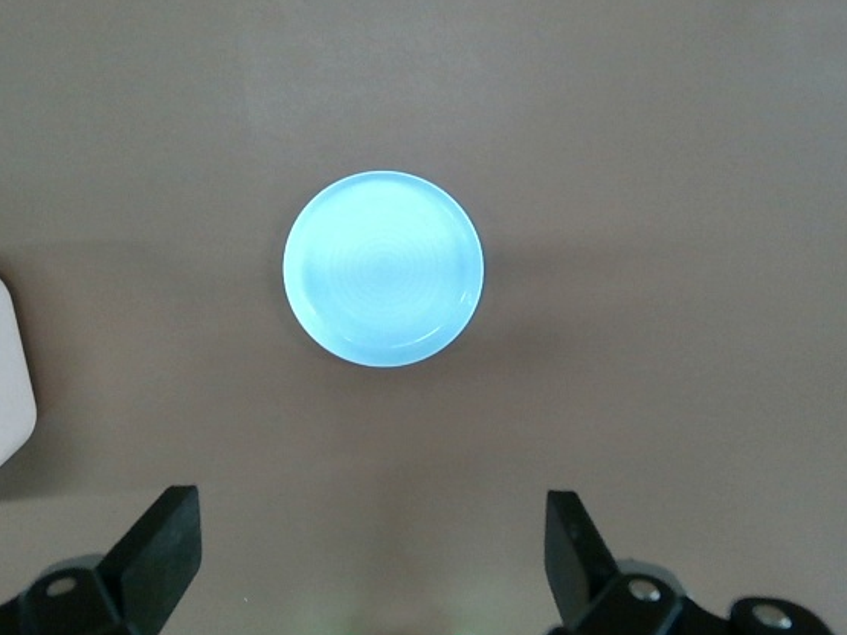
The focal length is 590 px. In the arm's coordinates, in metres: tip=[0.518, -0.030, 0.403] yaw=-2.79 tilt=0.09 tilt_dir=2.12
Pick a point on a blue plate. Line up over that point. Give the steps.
Blue plate: at (383, 270)
Where the gripper would land: (394, 267)
Offset right in the picture ≈ -0.010 m
Offset up in the picture ≈ -0.003 m
Picture right, in the arm's axes = (cos(yaw), sin(yaw)) = (cos(-2.79), sin(-2.79)) = (-0.939, -0.344)
Picture up, in the arm's axes = (-sin(yaw), cos(yaw)) = (0.344, -0.939)
Move = offset right × picture right + offset up × picture up = -0.010 × (-0.939, -0.344) + (-0.003) × (0.344, -0.939) = (0.008, 0.006) m
Target = tip + move = (0.518, -0.030) + (0.008, 0.006) = (0.526, -0.024) m
Distance to move = √(0.008² + 0.006²) = 0.010 m
Lined up to begin with (within 0.02 m)? 0.010 < 0.02, so yes
